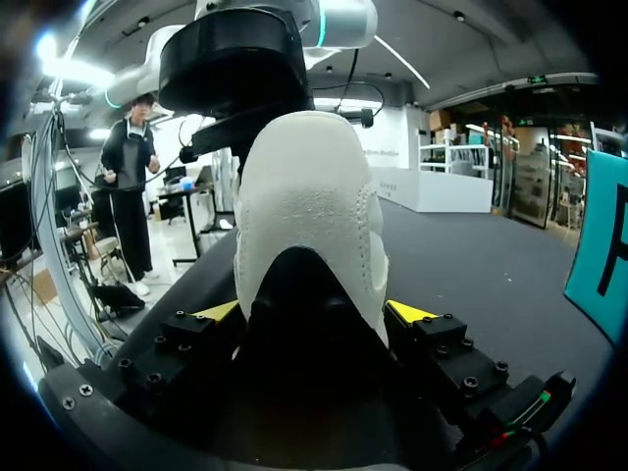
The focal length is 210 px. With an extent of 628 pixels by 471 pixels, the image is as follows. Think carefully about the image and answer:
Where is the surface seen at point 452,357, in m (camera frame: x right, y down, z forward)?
(0.048, 0.044, 0.051)

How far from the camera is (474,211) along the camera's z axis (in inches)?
17.91

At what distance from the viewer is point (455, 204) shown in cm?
44.7

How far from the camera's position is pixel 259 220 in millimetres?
82

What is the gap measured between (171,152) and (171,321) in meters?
5.60

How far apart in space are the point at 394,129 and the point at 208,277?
5.11 m

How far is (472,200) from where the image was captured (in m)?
0.45

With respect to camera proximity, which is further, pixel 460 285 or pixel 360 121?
pixel 460 285

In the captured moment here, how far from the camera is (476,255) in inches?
8.33

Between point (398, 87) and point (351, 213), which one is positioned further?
point (398, 87)

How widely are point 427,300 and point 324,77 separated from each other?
510.1cm

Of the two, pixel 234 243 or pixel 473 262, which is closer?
pixel 473 262

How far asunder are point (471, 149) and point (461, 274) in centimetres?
382.2

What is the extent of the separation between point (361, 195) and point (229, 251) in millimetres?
221

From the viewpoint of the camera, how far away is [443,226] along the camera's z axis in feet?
1.13

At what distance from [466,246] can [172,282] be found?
6.708 feet

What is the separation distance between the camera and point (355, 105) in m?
4.02

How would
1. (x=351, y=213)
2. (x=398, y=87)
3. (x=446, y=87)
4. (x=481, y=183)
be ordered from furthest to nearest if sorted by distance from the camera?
(x=398, y=87) > (x=446, y=87) > (x=481, y=183) > (x=351, y=213)

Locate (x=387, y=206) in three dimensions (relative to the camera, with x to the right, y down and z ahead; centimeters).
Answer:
(18.8, -6.6, 52.2)

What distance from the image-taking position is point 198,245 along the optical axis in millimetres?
1804

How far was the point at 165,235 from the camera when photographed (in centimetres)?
280.6

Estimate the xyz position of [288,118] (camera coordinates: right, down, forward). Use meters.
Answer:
(-0.012, -0.053, 0.086)

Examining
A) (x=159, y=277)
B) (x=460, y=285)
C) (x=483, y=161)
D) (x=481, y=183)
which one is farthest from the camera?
(x=483, y=161)
